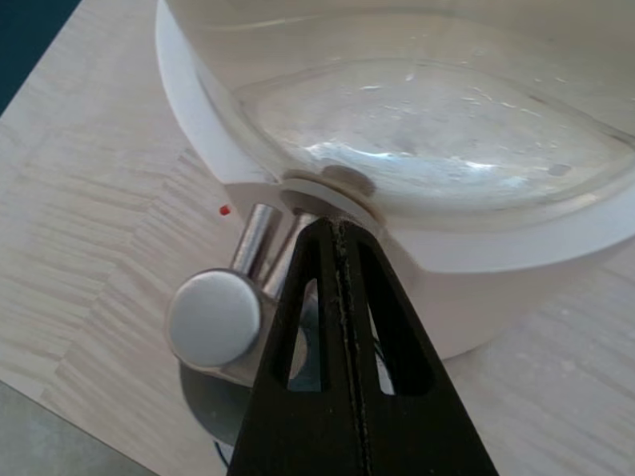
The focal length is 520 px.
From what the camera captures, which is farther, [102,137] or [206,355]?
[102,137]

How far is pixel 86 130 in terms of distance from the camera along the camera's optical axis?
1.506 ft

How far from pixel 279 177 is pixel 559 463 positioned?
30.3 centimetres

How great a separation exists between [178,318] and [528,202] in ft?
0.326

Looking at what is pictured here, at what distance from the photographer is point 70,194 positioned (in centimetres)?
43.8

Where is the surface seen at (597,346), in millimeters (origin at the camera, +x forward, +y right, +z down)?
(356, 190, 74)

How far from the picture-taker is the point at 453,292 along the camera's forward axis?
0.161m

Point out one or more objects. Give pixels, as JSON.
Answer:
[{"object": "clear tank", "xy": [453, 90]}]

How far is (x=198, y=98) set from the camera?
0.540 ft

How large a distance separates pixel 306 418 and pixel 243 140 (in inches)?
3.78

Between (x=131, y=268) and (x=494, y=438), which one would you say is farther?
(x=131, y=268)

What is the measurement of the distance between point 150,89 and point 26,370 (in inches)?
10.40

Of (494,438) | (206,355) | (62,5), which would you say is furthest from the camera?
(62,5)

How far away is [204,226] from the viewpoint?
415mm

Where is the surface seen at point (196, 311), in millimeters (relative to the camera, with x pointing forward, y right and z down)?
(118, -28, 17)

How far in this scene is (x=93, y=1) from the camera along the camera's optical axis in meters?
0.511

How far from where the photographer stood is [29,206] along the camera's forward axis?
0.438 m

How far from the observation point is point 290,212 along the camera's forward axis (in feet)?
0.458
